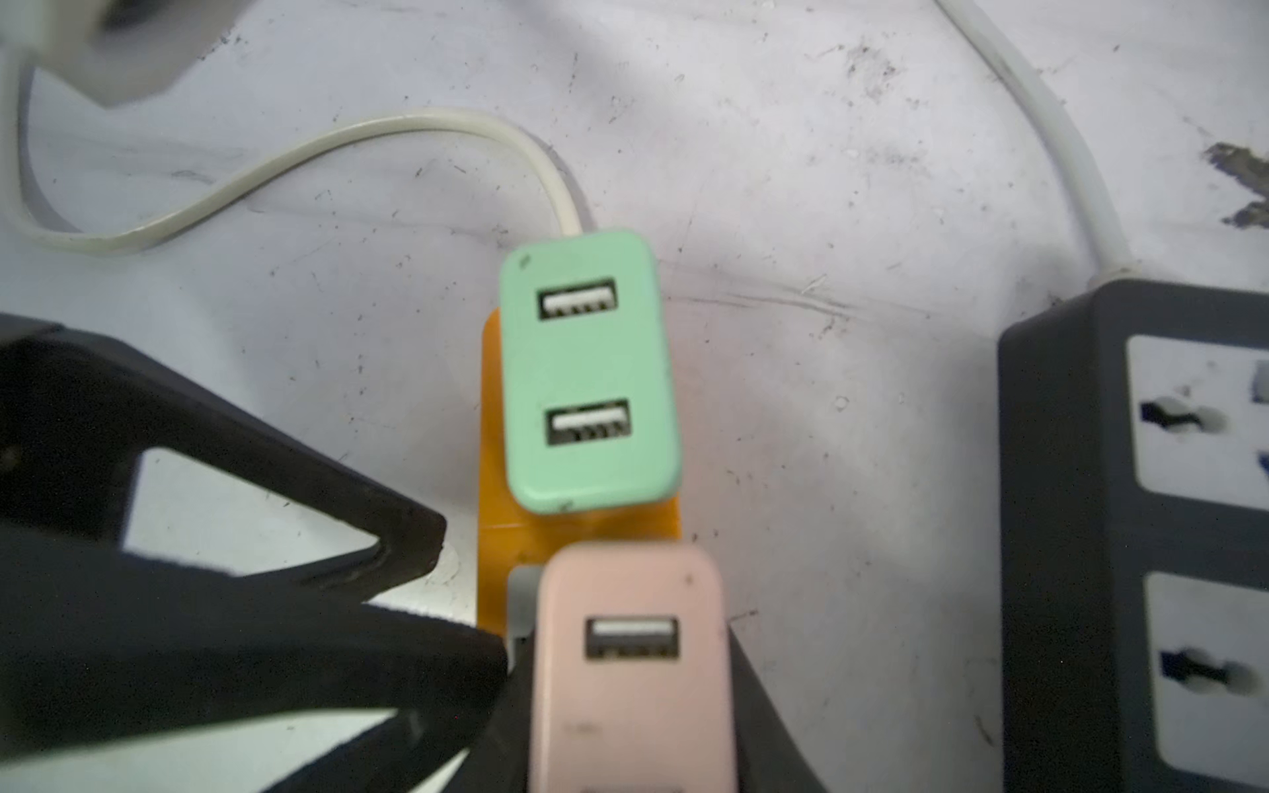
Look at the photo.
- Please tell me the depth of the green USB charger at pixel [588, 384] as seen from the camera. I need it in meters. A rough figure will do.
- About 0.06 meters.
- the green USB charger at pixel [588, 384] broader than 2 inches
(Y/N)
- N.
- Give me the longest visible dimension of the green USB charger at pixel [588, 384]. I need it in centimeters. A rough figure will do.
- About 4 centimeters.
